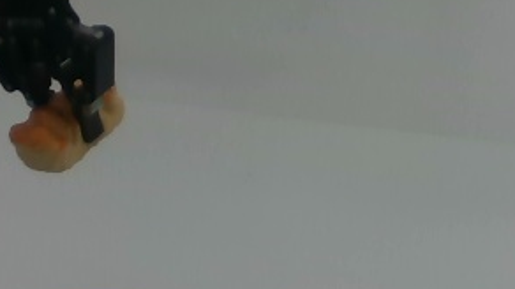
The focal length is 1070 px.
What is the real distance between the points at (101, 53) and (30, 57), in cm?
6.9
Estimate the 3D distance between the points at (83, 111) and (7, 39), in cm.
8.4
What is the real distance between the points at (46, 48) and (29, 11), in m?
0.04
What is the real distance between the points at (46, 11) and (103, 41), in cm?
5.0
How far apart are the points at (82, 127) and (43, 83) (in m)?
0.06
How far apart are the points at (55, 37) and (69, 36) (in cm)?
1.2
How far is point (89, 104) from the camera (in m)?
0.89
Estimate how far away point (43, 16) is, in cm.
84.3
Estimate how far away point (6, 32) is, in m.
0.88
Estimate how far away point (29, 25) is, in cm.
85.7
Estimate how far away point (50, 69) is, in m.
0.86
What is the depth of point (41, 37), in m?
0.85
